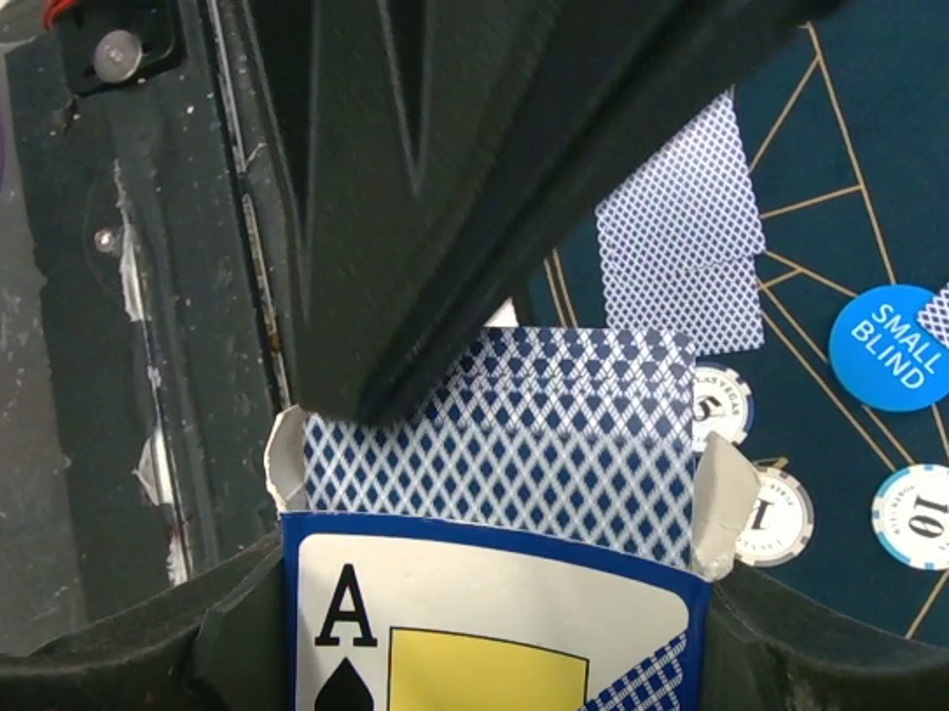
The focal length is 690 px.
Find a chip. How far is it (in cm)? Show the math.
Position in the image: (928, 507)
Edges: (930, 465), (930, 568)
Apparent size = 568 - 465 = 103 px
Actual size ≈ 3.9 cm
Distance from the camera = focal length * actual size / apparent size = 690 * 3.9 / 103 = 26.1 cm
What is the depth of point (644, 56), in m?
0.074
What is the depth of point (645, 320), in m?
0.292
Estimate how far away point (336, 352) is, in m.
0.093
